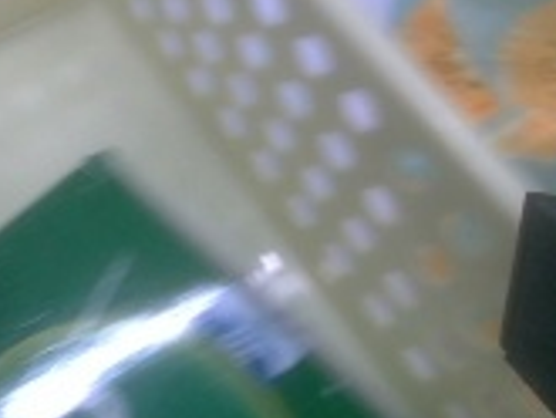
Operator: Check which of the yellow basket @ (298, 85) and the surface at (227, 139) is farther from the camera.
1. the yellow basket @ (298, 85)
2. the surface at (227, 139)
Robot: 2.
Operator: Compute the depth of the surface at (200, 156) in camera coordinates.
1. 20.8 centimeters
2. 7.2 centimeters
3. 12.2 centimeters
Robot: 1.
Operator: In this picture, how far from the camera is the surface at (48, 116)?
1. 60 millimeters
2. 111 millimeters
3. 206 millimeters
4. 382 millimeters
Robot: 3.
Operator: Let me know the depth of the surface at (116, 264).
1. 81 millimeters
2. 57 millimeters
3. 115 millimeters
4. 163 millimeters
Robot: 3.
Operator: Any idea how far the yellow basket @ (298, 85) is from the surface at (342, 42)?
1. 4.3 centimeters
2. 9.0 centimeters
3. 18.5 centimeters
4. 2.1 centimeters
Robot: 4.
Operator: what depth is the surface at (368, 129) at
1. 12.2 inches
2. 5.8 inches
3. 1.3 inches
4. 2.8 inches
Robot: 2.
